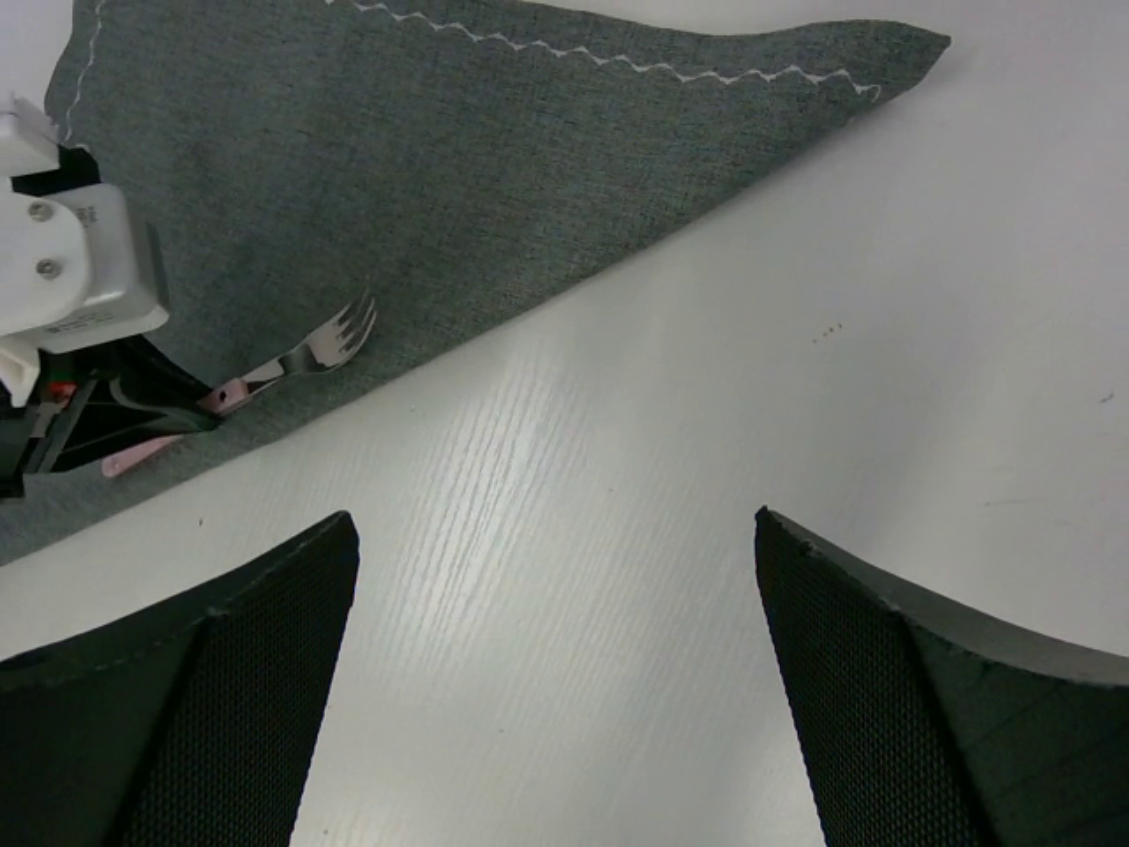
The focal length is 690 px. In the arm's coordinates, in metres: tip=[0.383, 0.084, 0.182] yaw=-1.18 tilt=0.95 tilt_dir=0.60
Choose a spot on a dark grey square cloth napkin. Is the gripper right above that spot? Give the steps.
Dark grey square cloth napkin: at (461, 157)
Spot straight below the gripper: (659, 492)
Gap right in the image ≈ -0.095 m
Gap up in the image ≈ 0.164 m
Image right, in the arm's axes = (cos(yaw), sin(yaw)) = (cos(-1.18), sin(-1.18)) = (0.381, -0.925)
Image up, in the arm's axes = (-sin(yaw), cos(yaw)) = (0.925, 0.381)
Move = gap right × image right + gap up × image up = -0.095 × (0.381, -0.925) + 0.164 × (0.925, 0.381) = (0.116, 0.150) m
Target = tip + move = (0.383, 0.084) + (0.116, 0.150) = (0.499, 0.234) m
Length of the move = √(0.116² + 0.150²) = 0.190 m
Lined up (within 0.02 m)? 0.190 ≥ 0.02, so no
